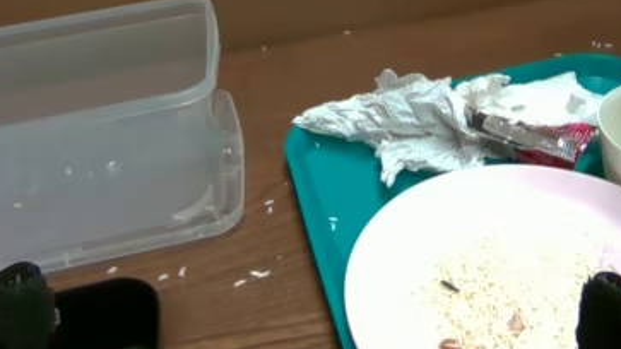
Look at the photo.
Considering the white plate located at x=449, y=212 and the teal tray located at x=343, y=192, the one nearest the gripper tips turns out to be the white plate.
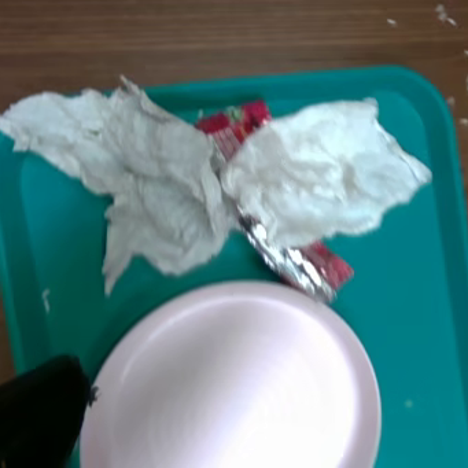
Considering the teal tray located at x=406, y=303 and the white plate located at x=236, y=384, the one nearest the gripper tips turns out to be the white plate.
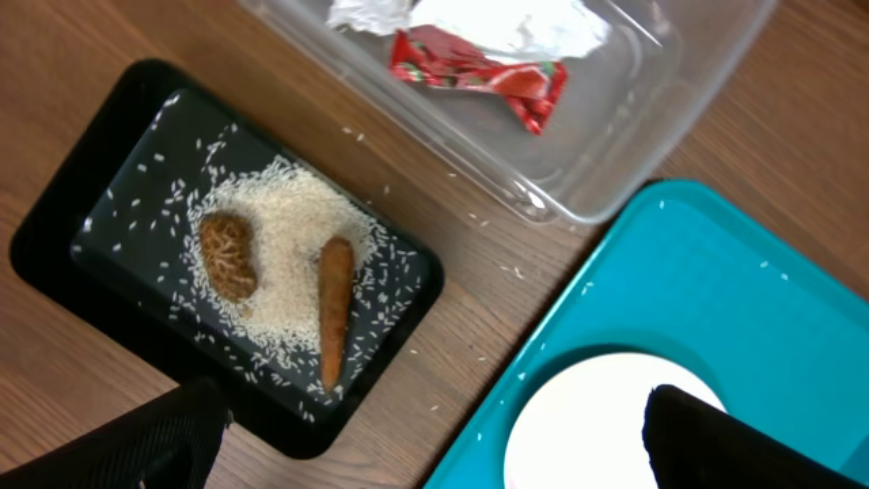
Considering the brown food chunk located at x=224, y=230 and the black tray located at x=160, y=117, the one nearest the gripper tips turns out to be the brown food chunk.
